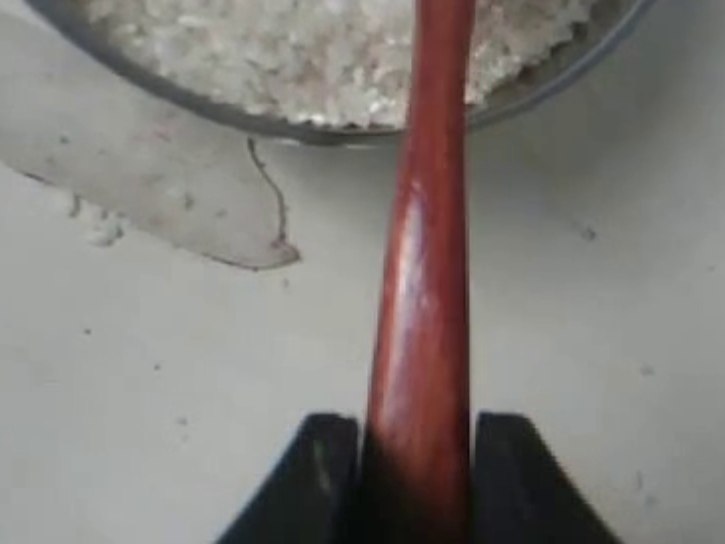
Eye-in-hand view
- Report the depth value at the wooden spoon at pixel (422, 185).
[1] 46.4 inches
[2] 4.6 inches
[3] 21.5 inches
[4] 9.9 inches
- 2
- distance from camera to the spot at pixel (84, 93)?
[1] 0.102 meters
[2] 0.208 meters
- 2
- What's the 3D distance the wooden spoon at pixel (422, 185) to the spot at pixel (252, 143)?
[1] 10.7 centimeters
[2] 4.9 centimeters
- 1
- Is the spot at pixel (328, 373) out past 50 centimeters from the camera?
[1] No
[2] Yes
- 1
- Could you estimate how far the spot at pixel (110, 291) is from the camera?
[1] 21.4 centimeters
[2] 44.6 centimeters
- 1
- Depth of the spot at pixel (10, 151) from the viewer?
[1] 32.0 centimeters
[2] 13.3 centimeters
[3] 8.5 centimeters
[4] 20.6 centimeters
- 4
